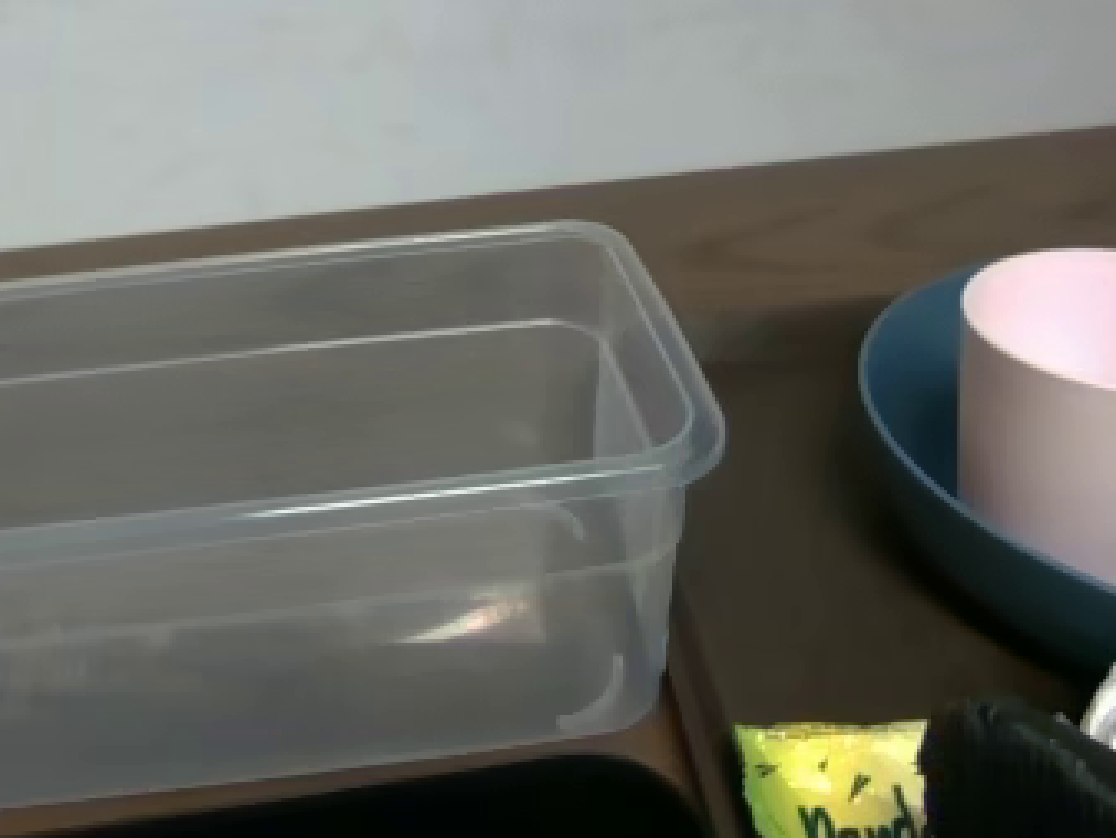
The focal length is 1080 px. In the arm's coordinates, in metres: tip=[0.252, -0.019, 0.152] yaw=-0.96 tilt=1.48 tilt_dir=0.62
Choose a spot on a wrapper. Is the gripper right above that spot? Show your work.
Wrapper: pixel (826, 793)
Going straight down, the gripper lands: below the picture
Gap right in the picture ~ 0.088 m
Gap up in the picture ~ 0.105 m
Picture right, in the arm's axes = (cos(yaw), sin(yaw)) = (cos(-0.96), sin(-0.96)) = (0.574, -0.819)
Picture up, in the arm's axes = (-sin(yaw), cos(yaw)) = (0.819, 0.574)
Move = gap right * picture right + gap up * picture up = 0.088 * (0.574, -0.819) + 0.105 * (0.819, 0.574) = (0.137, -0.012) m
Target = tip + move = (0.252, -0.019) + (0.137, -0.012) = (0.389, -0.031) m
Length of the move = sqrt(0.137**2 + (-0.012)**2) = 0.138 m
Lined up (within 0.02 m)? 0.138 >= 0.02, so no
